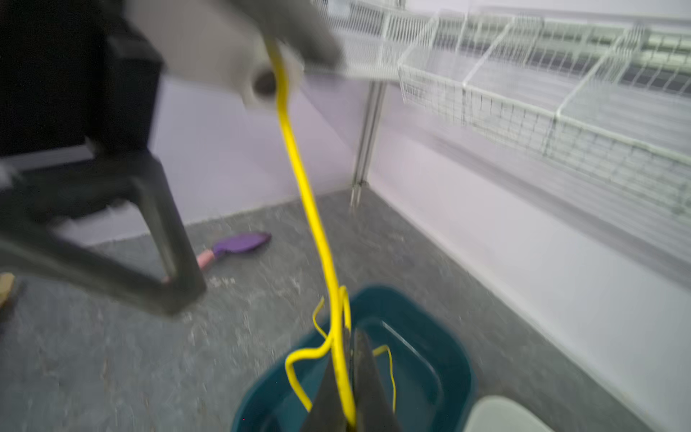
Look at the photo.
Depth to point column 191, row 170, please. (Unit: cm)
In this image, the depth of point column 191, row 170 is roughly 46.9 centimeters.
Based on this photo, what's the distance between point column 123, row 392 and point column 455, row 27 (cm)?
The real-world distance between point column 123, row 392 and point column 455, row 27 is approximately 68.6 centimeters.
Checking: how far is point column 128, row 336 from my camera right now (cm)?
Point column 128, row 336 lies at roughly 30.5 centimeters from the camera.
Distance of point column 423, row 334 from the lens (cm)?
The distance between the lens and point column 423, row 334 is 32.4 centimeters.
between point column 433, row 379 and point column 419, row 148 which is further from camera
Ranking point column 433, row 379 and point column 419, row 148 by depth, the farther comes out as point column 419, row 148.
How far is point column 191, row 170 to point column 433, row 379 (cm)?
As the crow flies, point column 191, row 170 to point column 433, row 379 is 52.3 centimeters.
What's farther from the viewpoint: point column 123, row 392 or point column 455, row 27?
Measured from the camera, the farther of point column 123, row 392 and point column 455, row 27 is point column 455, row 27.
